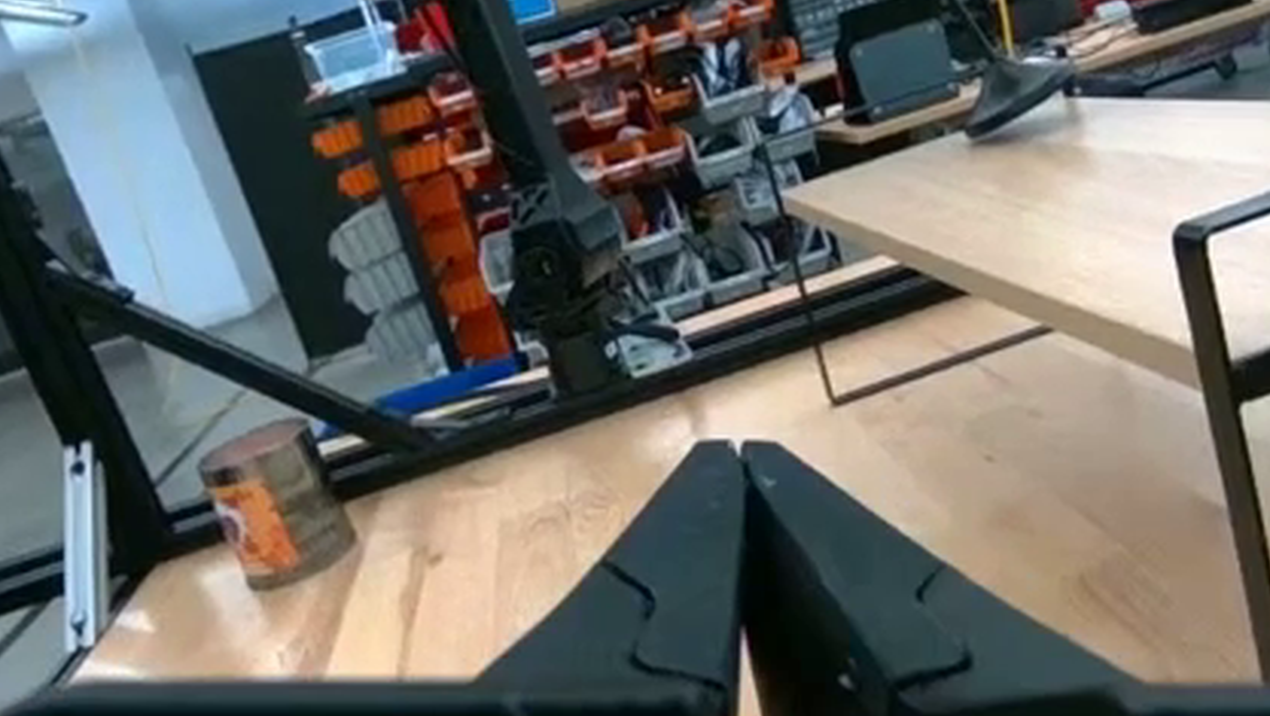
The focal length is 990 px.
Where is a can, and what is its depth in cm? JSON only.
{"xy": [287, 531], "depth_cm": 64.0}
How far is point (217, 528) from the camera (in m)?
0.761
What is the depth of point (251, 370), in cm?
73.3
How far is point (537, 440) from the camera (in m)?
0.759
